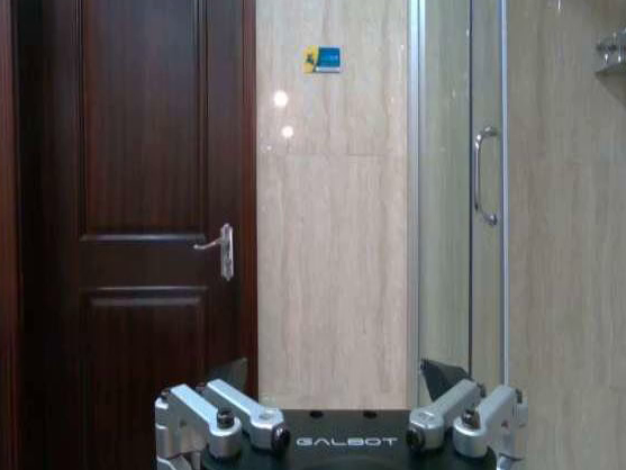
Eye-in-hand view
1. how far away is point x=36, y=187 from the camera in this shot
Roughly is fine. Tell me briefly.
The z-distance from the camera to point x=36, y=187 is 122 cm.
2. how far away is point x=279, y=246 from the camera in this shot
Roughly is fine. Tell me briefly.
The z-distance from the camera to point x=279, y=246 is 121 cm.
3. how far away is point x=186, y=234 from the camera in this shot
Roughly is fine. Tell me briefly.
The z-distance from the camera to point x=186, y=234 is 129 cm.
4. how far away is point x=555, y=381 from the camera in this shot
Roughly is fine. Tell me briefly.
The z-distance from the camera to point x=555, y=381 is 125 cm.
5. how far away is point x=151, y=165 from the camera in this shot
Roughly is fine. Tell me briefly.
The z-distance from the camera to point x=151, y=165 is 129 cm.
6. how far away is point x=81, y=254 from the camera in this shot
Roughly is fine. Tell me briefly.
The z-distance from the camera to point x=81, y=254 is 126 cm.
